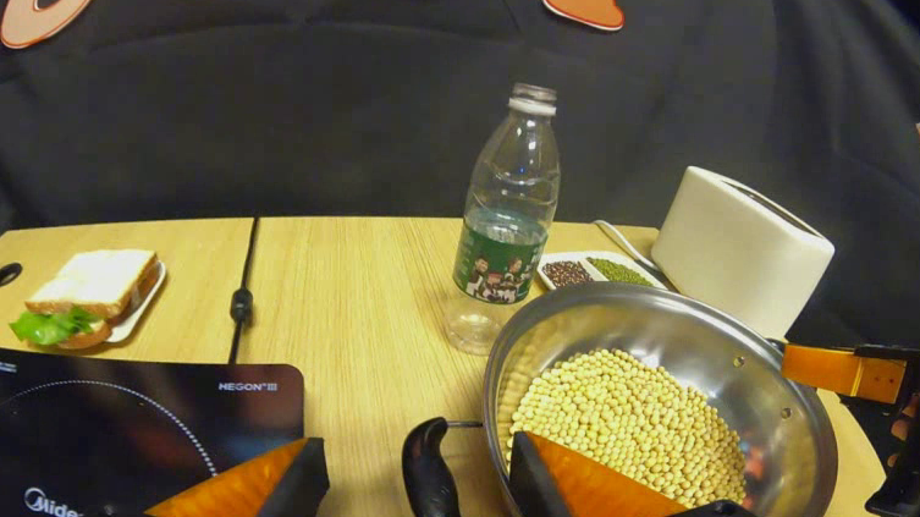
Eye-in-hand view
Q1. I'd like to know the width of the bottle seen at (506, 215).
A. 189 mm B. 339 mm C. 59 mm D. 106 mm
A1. C. 59 mm

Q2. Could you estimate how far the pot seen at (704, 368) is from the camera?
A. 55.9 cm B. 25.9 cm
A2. B. 25.9 cm

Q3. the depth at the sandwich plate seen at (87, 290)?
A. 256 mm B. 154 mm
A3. A. 256 mm

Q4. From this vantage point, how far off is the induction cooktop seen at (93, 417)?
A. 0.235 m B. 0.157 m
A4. B. 0.157 m

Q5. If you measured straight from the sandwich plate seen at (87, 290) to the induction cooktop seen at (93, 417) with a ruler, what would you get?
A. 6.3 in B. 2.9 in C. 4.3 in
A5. A. 6.3 in

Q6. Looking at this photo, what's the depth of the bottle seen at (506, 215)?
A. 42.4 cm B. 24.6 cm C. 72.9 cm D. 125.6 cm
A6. B. 24.6 cm

